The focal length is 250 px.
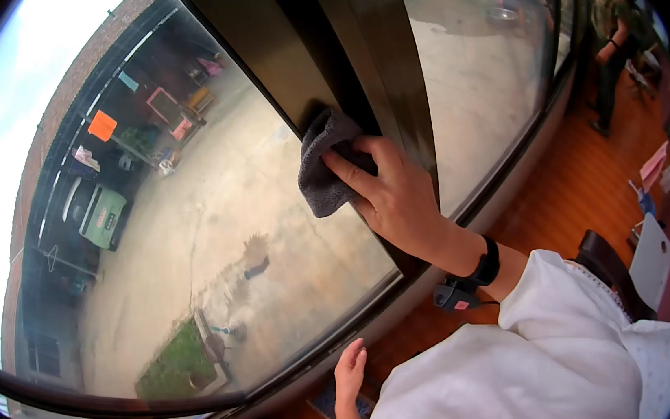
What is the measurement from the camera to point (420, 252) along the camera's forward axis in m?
0.244

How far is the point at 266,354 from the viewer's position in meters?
1.632

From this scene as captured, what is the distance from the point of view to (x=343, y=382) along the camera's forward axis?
1.305 ft

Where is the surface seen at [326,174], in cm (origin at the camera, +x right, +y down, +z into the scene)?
(-0.8, -3.4, 23.9)

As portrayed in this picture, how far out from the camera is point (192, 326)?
77.70 inches

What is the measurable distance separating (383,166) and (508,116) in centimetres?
204.5

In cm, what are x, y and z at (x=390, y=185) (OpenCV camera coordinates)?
(5.0, -2.2, 22.1)

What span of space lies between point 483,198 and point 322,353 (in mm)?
797

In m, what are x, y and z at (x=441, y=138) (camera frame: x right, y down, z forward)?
(0.896, -0.612, 1.926)

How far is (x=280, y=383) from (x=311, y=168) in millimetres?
876

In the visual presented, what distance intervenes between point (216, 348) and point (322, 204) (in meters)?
2.093

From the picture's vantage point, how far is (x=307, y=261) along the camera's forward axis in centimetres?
184.2

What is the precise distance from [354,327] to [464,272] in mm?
621

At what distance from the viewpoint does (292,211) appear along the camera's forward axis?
2.156 metres

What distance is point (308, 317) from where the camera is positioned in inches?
66.35

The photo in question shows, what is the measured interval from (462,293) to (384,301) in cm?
54.9

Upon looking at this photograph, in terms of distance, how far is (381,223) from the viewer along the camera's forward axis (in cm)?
24.4

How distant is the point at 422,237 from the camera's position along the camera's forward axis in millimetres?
235
